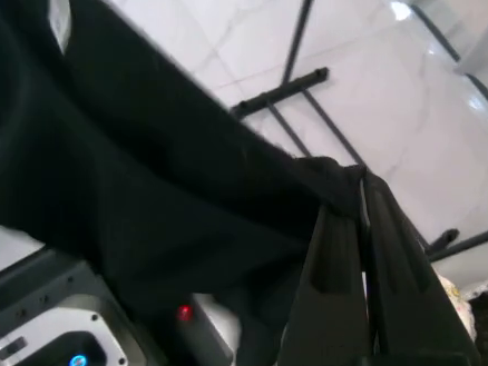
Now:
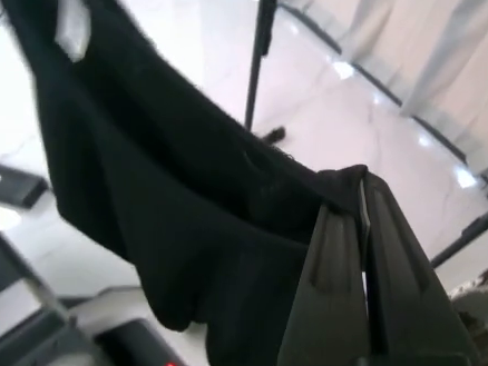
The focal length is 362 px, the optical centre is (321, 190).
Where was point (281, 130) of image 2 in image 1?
[324, 71]
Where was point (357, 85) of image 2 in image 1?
[412, 30]
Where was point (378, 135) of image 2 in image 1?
[427, 91]
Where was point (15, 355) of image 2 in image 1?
[27, 286]
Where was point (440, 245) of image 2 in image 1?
[474, 219]
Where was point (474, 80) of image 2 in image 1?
out of view
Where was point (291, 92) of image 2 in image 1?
[339, 30]
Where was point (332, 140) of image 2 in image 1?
[377, 90]
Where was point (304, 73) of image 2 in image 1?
[357, 10]
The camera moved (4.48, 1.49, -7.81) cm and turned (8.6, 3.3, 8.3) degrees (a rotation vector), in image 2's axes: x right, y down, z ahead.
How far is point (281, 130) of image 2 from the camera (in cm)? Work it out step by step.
Same point in image 1: (324, 71)
Lens distortion: small
Corrected for the turn = (324, 71) rotated by (-8.6, -3.3, -8.3) degrees = (291, 131)
Parallax in x = 291 - 281 = 10 px
Pixels from centre = 291 - 321 = -30 px
Depth = (focal length * move right - pixels from centre * move ahead) / parallax = (362 * 4.48 - (-30) * (-7.81)) / 10 = (1621.76 - 234.3) / 10 = 1387.46 / 10 = 138.7 cm
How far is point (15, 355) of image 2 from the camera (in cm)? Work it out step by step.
Same point in image 1: (27, 286)
Lens distortion: too large to triangulate
Estimated depth ≈ 45.7 cm
